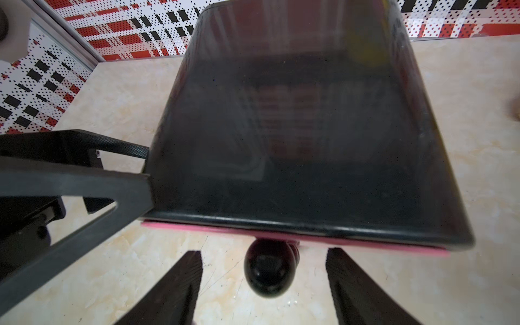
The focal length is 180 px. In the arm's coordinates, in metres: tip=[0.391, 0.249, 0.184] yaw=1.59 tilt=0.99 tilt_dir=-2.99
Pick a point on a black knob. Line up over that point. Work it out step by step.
Black knob: at (267, 270)
Spot straight below the gripper: (266, 264)
Gap right in the picture ≈ 0.001 m
Gap up in the picture ≈ -0.003 m
Picture right, in the arm's axes = (cos(yaw), sin(yaw)) = (cos(1.59), sin(1.59)) = (-0.019, 1.000)
Picture up, in the arm's axes = (-sin(yaw), cos(yaw)) = (-1.000, -0.019)
Move = gap right × picture right + gap up × picture up = 0.001 × (-0.019, 1.000) + (-0.003) × (-1.000, -0.019) = (0.003, 0.001) m
Target = tip + move = (0.391, 0.249) + (0.003, 0.001) = (0.394, 0.250) m
Distance to move = √(0.003² + 0.001²) = 0.003 m
Lined up already (within 0.02 m)? 0.003 < 0.02, so yes
